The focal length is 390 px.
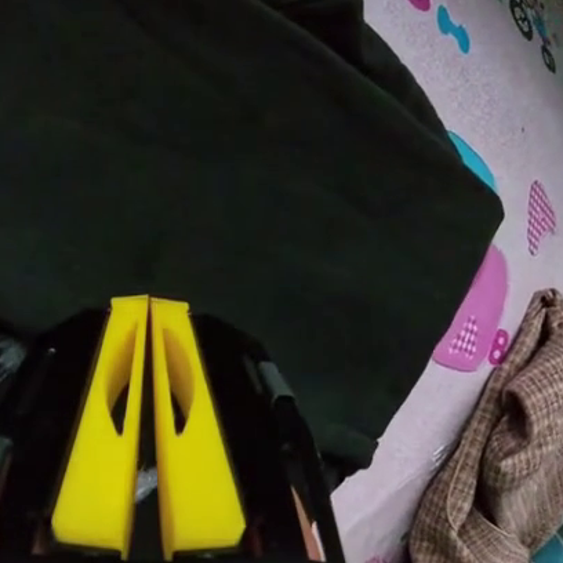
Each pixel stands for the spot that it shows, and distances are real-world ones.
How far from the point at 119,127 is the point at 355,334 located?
171mm

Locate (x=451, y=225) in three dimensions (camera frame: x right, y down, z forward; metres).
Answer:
(0.114, -0.036, 0.253)

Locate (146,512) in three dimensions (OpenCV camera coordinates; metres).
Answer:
(-0.070, 0.136, 0.193)

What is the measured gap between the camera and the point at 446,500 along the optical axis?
1.075 ft

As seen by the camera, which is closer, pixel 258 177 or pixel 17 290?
pixel 17 290

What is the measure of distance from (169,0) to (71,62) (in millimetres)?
55

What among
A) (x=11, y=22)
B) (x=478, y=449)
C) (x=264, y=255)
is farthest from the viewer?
(x=478, y=449)

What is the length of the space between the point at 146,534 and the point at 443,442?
11.36 inches

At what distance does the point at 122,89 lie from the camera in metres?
0.151

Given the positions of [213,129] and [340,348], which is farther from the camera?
[340,348]

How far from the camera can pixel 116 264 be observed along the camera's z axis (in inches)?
6.45

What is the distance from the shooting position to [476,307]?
34.6cm

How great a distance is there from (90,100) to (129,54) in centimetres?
2.8

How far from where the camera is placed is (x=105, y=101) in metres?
0.149

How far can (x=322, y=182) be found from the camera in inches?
8.12

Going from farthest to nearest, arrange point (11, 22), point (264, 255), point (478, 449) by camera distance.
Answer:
point (478, 449), point (264, 255), point (11, 22)

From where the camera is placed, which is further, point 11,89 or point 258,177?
point 258,177

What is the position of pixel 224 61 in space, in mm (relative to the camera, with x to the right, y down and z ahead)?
(-21, -105, 169)

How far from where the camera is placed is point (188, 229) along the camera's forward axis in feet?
0.586

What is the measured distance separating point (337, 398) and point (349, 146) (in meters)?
0.144

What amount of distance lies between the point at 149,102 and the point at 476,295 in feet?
1.025

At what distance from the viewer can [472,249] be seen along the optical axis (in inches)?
10.52

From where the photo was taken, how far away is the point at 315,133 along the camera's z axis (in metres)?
0.198
